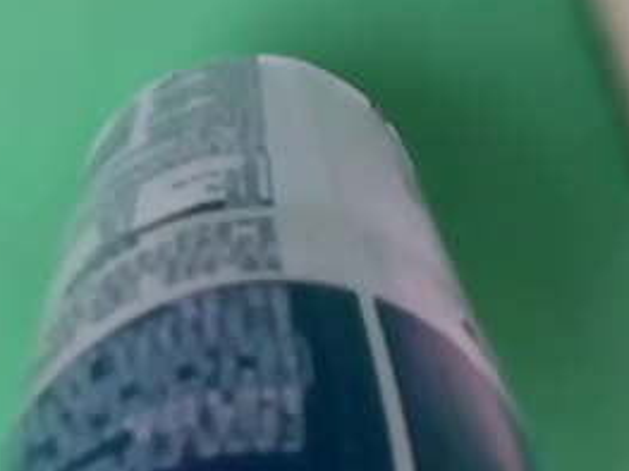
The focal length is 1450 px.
Operator: how about the spot at <56, 185>, is it farther than 0.2 m from the camera
(yes/no)
Robot: yes
Operator: Is the spot at <8, 77> nearer to the point the photo was taken from than the spot at <575, 39>? (yes/no)
Robot: yes
Operator: How do the spot at <65, 49> and the spot at <601, 233> compare, which is closer to the camera? Answer in a sentence.
Robot: The spot at <65, 49> and the spot at <601, 233> differ in depth, and the closer of them is the spot at <65, 49>.
Operator: What's the range from the camera to the spot at <601, 84>? Round it. Answer in a sentence.
Robot: From where the picture was taken, the spot at <601, 84> is about 0.38 m away.
Operator: Along the viewing direction, how far away is the spot at <536, 75>? Round it. Answer in a sentence.
Robot: From the viewpoint of this photo, the spot at <536, 75> is 0.37 m away.
